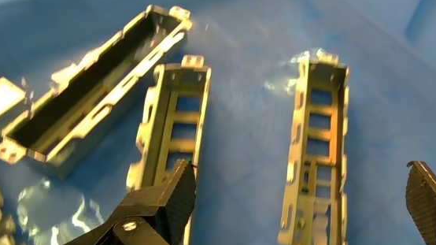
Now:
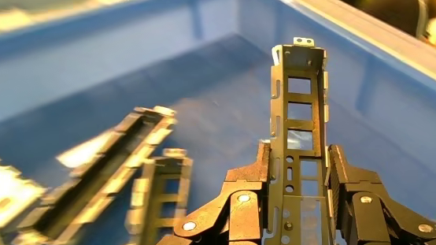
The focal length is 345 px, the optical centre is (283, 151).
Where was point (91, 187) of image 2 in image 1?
[91, 97]
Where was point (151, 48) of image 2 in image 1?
out of view
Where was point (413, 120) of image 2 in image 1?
out of view
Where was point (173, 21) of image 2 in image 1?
out of view
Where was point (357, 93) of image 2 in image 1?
[410, 15]
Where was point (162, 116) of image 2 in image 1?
[176, 19]
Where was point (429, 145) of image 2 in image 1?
out of view
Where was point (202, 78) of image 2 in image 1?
out of view
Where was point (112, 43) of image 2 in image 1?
out of view
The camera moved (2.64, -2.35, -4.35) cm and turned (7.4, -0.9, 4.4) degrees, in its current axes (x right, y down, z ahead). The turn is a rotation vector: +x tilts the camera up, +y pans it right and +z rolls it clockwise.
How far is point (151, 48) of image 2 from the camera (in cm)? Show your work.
In image 1: out of view, so can't triangulate
Depth ~ 35.2 cm
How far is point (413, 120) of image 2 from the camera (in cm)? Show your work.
In image 1: out of view, so can't triangulate
Depth ~ 28.4 cm
